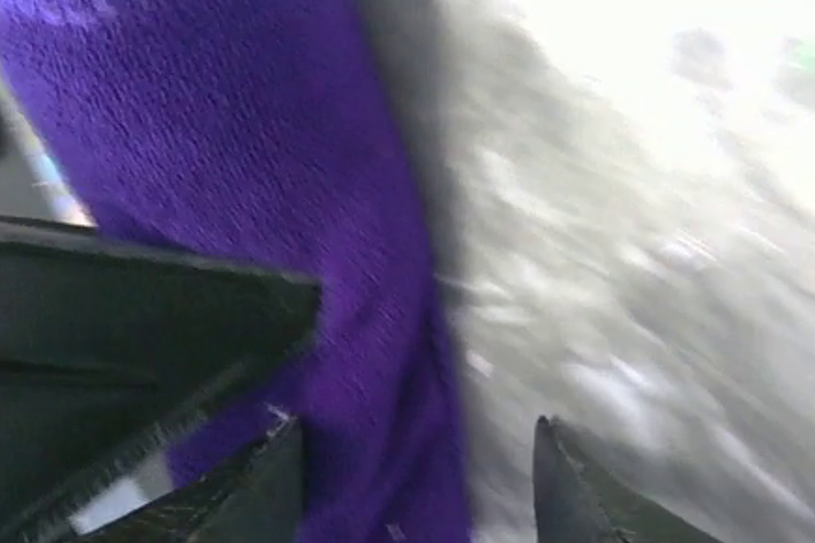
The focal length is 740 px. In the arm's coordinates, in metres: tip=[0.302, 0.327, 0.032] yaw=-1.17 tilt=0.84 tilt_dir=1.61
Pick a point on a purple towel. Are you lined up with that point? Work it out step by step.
Purple towel: pixel (180, 51)
Where the gripper would land if lowered vertically: (417, 439)
Offset right in the image: about -0.031 m
Offset up in the image: about 0.073 m
Image right, in the arm's axes = (cos(yaw), sin(yaw)) = (cos(-1.17), sin(-1.17)) = (0.390, -0.921)
Image up, in the arm's axes = (-sin(yaw), cos(yaw)) = (0.921, 0.390)
Move = offset right * image right + offset up * image up = -0.031 * (0.390, -0.921) + 0.073 * (0.921, 0.390) = (0.055, 0.057) m
Target = tip + move = (0.302, 0.327) + (0.055, 0.057) = (0.357, 0.384) m
Length of the move = sqrt(0.055^2 + 0.057^2) = 0.079 m
Lined up (within 0.02 m)? 0.079 >= 0.02, so no
